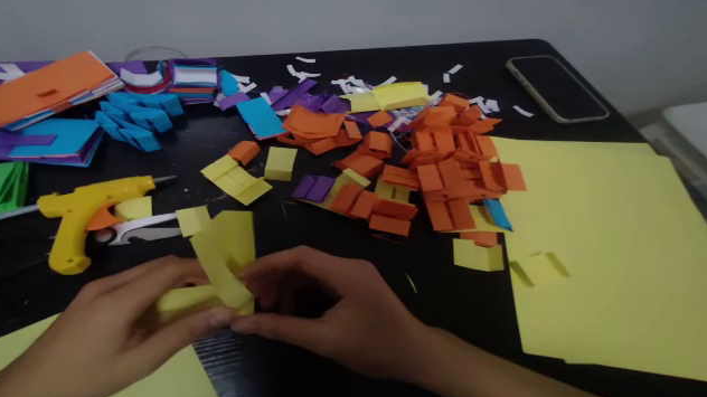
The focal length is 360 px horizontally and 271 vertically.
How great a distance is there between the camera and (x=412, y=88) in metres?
0.442

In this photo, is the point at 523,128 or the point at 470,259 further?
the point at 523,128

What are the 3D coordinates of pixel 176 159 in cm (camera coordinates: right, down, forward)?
(-20.0, -5.8, 37.2)

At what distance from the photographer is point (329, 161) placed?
411mm

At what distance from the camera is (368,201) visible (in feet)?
1.209

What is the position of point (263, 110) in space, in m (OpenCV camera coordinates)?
(-0.107, -0.141, 0.407)

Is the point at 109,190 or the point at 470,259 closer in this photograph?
the point at 109,190

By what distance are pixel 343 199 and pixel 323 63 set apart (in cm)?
27.7

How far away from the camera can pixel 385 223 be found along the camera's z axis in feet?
1.185

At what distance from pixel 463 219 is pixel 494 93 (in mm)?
260

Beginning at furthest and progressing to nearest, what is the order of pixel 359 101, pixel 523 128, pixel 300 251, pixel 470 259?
1. pixel 523 128
2. pixel 359 101
3. pixel 470 259
4. pixel 300 251

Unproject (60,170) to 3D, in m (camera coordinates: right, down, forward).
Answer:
(-0.322, -0.038, 0.338)

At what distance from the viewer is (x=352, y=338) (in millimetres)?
241

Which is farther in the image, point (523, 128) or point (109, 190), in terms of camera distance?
point (523, 128)

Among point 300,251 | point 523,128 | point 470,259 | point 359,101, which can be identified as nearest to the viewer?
point 300,251

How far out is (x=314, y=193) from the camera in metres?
0.359

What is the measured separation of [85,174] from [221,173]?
16.0 centimetres

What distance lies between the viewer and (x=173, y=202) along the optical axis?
33.9 cm

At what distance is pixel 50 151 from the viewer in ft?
1.008

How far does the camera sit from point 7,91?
0.306 metres

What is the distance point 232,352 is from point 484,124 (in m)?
0.495

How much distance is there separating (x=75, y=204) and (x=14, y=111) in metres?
0.162

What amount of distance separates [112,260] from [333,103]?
32.9 centimetres
